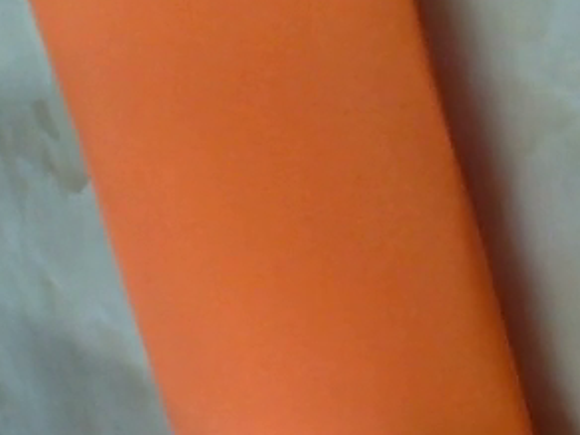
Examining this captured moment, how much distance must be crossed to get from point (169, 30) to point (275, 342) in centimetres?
4.9

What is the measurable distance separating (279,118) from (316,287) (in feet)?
0.073

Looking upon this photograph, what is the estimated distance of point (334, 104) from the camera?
9.3 centimetres

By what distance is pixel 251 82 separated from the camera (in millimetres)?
107

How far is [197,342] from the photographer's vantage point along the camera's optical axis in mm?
139

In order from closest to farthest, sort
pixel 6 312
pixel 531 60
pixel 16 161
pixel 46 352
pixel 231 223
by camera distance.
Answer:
pixel 531 60 < pixel 231 223 < pixel 16 161 < pixel 46 352 < pixel 6 312

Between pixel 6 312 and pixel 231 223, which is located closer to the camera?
pixel 231 223

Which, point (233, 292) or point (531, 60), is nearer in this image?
point (531, 60)

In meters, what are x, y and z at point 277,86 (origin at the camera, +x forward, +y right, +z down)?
(0.102, -0.001, -0.016)

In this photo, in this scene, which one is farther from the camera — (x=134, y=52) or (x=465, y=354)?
(x=134, y=52)

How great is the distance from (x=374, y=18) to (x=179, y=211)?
0.059m

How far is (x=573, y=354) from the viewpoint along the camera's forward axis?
0.072 metres

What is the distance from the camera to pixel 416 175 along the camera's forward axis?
0.274ft

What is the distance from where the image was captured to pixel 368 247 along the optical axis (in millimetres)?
93

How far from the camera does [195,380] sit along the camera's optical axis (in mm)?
143

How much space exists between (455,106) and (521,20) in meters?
0.011

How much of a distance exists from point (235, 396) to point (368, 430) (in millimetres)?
37

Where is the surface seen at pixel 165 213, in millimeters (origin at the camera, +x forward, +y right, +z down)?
(137, -21, 0)

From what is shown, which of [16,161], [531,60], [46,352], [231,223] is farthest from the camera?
[46,352]

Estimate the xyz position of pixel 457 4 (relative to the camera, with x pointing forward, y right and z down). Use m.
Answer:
(0.076, 0.016, -0.020)

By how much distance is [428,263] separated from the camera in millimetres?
84

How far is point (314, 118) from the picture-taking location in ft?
0.318
